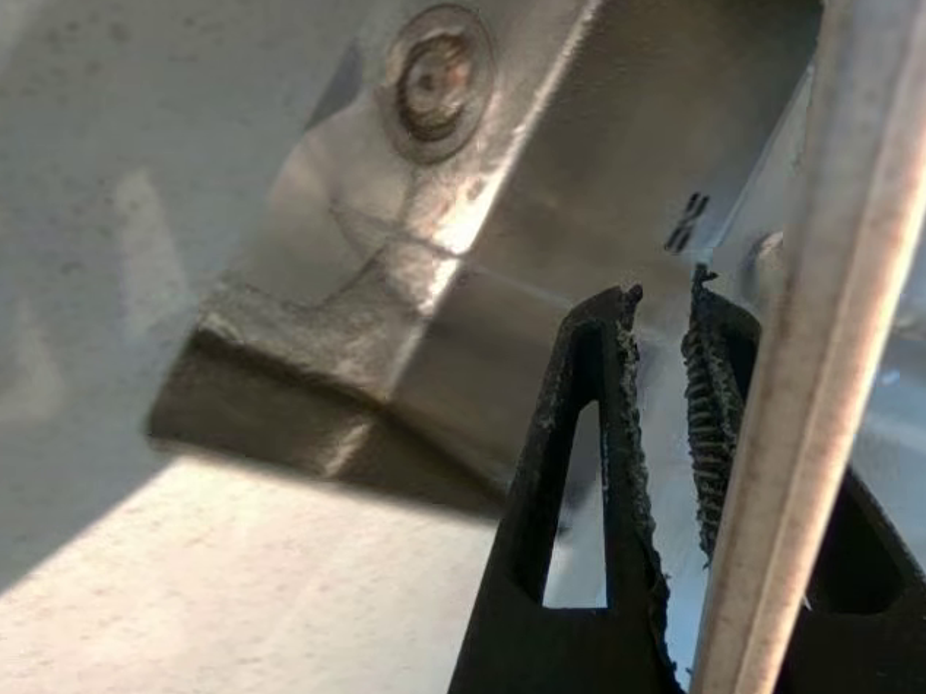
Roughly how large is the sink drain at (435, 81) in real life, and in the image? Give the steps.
Real size ≈ 11.4 cm
Edges: (410, 157), (461, 6)
Apparent size = √((461 − 410)² + (157 − 6)²) = 159 px
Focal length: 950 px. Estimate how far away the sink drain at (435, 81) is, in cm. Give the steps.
Distance = focal length × real size ÷ apparent size = 950 × 11.4 ÷ 159 = 68.1 cm
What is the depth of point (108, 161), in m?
0.28
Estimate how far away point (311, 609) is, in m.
0.45
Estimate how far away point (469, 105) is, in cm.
73.0
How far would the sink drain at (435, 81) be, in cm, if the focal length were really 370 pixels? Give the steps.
Distance = focal length × real size ÷ apparent size = 370 × 11.4 ÷ 159 = 26.5 cm
